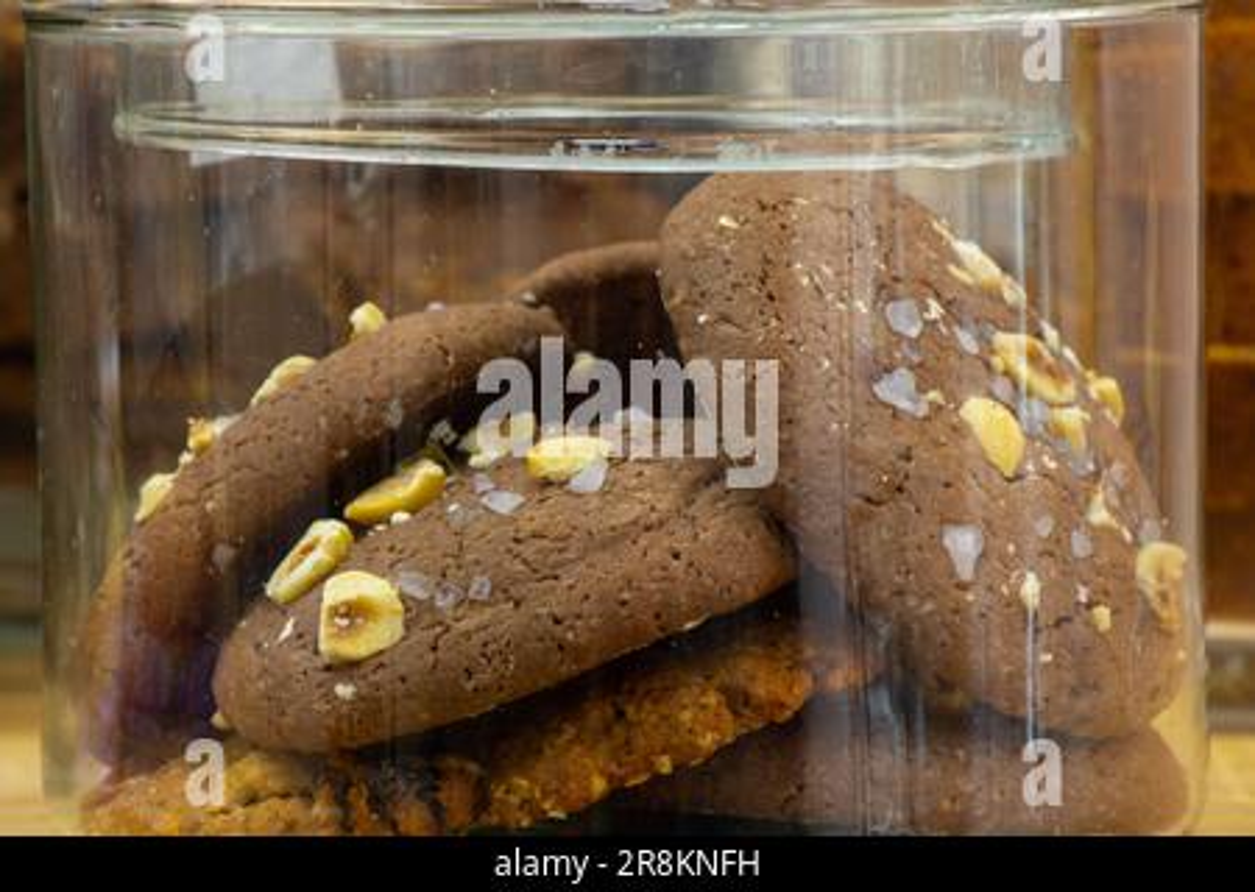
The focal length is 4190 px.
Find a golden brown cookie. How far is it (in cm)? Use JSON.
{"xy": [520, 742], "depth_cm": 40.8}
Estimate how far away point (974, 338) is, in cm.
42.3
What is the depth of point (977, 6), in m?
0.43
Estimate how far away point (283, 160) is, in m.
0.44
